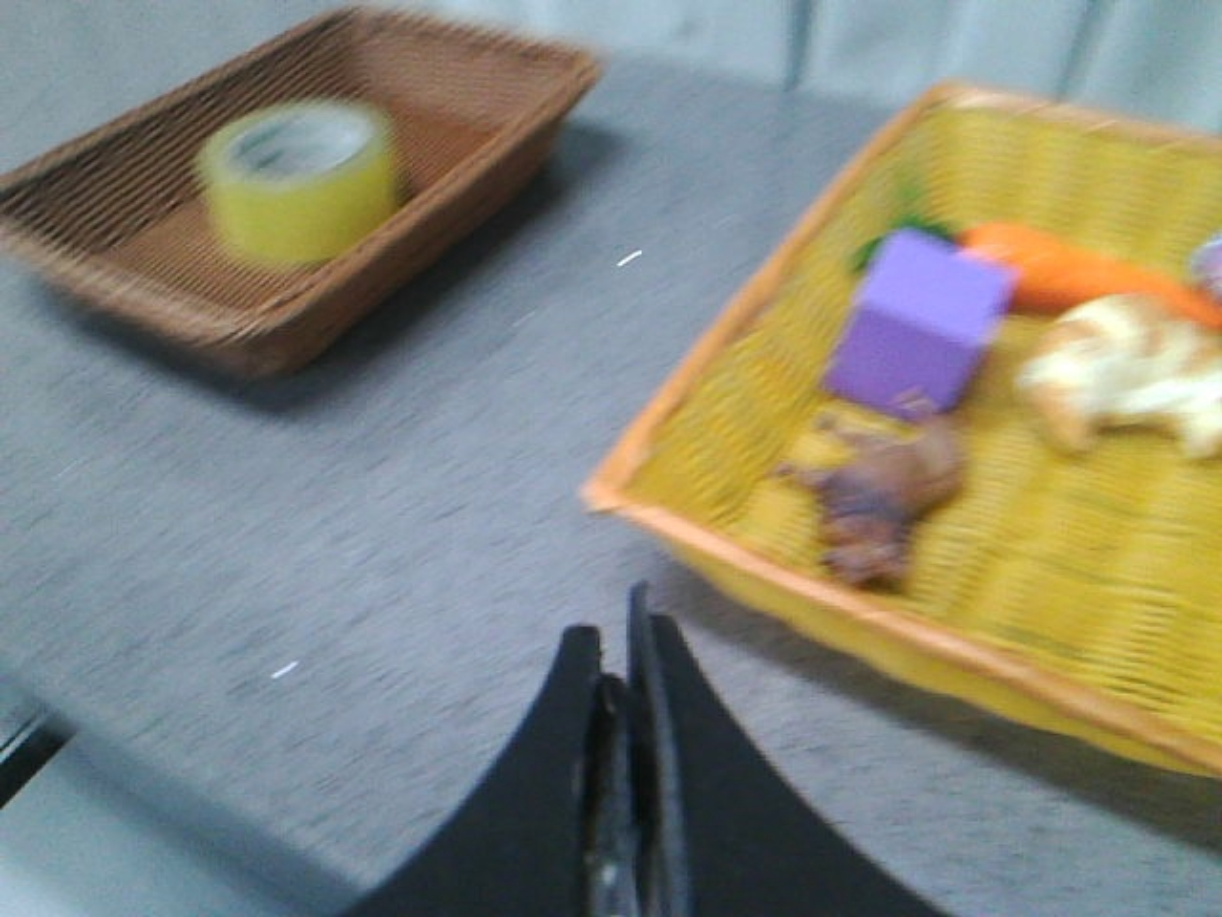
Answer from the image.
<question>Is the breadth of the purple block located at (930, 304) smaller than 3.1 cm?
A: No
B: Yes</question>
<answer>A</answer>
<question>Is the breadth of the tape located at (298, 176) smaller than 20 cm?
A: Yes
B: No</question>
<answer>A</answer>
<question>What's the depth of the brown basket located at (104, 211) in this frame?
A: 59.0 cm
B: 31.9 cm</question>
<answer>A</answer>
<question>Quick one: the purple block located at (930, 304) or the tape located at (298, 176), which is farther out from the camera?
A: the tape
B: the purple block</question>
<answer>A</answer>
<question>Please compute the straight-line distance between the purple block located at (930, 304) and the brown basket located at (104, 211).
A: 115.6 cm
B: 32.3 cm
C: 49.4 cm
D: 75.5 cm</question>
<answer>C</answer>
